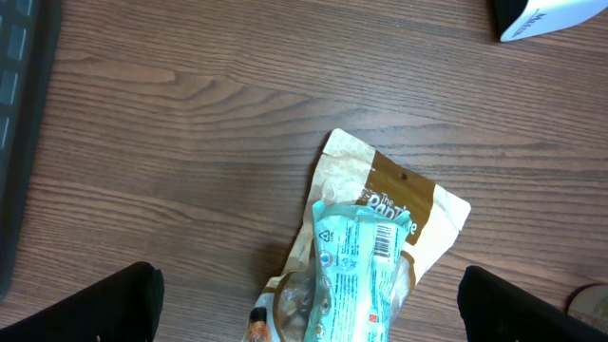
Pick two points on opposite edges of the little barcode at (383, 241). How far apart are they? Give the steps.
True span ≈ 2.4 cm
Edges: (381, 257), (386, 226)
Apparent span = √((386 − 381)² + (257 − 226)²) = 31 px
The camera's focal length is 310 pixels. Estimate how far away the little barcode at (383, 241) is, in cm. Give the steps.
Depth = focal length × true span / apparent span = 310 × 2.4 / 31 = 24.0 cm
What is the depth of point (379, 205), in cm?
25.9
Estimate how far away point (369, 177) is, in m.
0.264
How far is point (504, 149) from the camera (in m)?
0.297
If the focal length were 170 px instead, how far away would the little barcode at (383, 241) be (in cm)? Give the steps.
Depth = focal length × true span / apparent span = 170 × 2.4 / 31 = 13.2 cm
